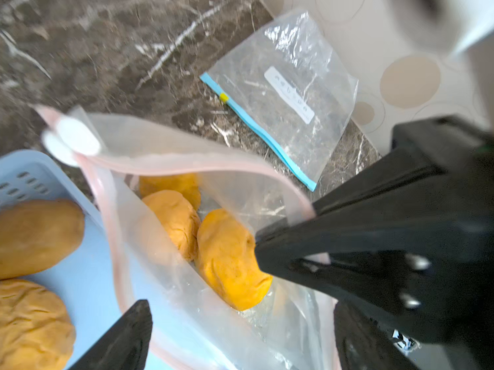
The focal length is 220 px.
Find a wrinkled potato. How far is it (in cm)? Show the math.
Position in the image: (18, 242)
Endpoints: (5, 210), (31, 273)
Span in the image = √((31 - 5)² + (273 - 210)²) = 68 px
True span ≈ 5.6 cm
Distance = focal length · true span / span in the image = 220 · 5.6 / 68 = 18.1 cm
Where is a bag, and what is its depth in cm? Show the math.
Position in the image: (282, 78)
Endpoints: (247, 38), (341, 135)
Span in the image = √((341 - 247)² + (135 - 38)²) = 135 px
True span ≈ 26.0 cm
Distance = focal length · true span / span in the image = 220 · 26.0 / 135 = 42.4 cm
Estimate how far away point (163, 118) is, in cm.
32.6
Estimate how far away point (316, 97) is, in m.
0.460
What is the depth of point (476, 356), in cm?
7.6
